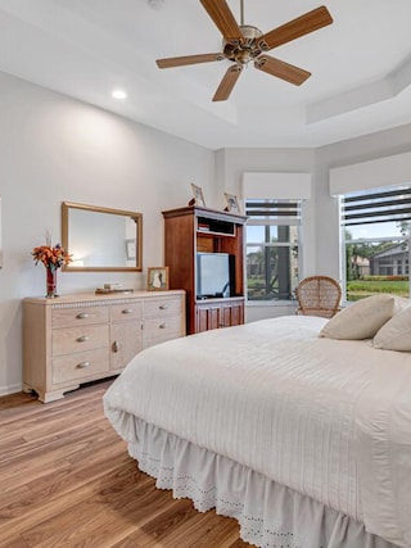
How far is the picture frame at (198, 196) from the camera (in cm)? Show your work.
Edge pixels: (197, 184), (199, 206)
Physical size ≈ 27.5 cm
Size in the image = √((199 − 197)² + (206 − 184)²) = 22 px
Focal length ≈ 360 px
Distance = focal length × physical size ÷ size in the image = 360 × 27.5 ÷ 22 = 450.0 cm
